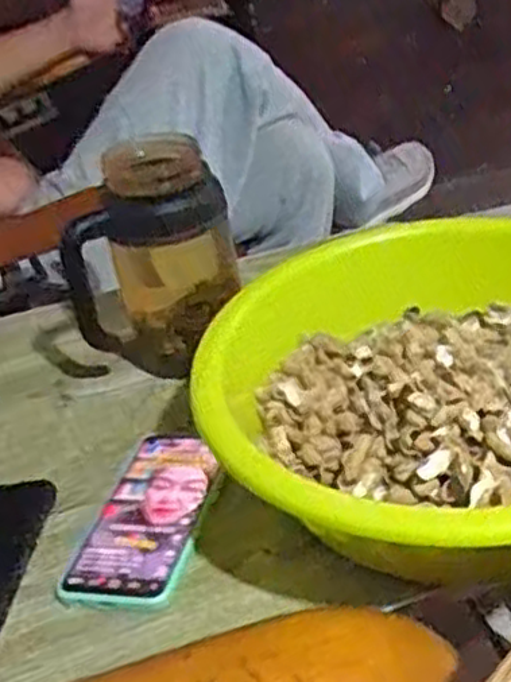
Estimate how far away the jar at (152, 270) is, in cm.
73.8
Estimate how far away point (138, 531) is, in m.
0.596
